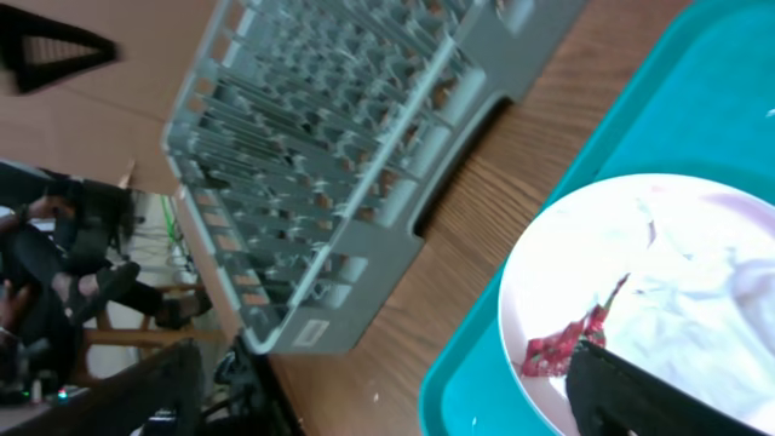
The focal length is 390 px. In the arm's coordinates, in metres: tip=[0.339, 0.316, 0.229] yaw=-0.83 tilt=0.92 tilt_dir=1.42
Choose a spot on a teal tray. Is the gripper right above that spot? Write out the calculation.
Teal tray: pixel (687, 125)
Going straight down, the gripper lands at: (593, 329)
Offset right in the image ≈ 0.068 m
Offset up in the image ≈ 0.135 m
Image right, in the arm's axes = (cos(yaw), sin(yaw)) = (cos(-0.83), sin(-0.83)) = (0.675, -0.738)
Image up, in the arm's axes = (-sin(yaw), cos(yaw)) = (0.738, 0.675)
Move = offset right × image right + offset up × image up = 0.068 × (0.675, -0.738) + 0.135 × (0.738, 0.675) = (0.146, 0.041) m
Target = tip + move = (0.339, 0.316) + (0.146, 0.041) = (0.485, 0.357) m
Distance to move = √(0.146² + 0.041²) = 0.152 m
Lined up (within 0.02 m)? 0.152 ≥ 0.02, so no
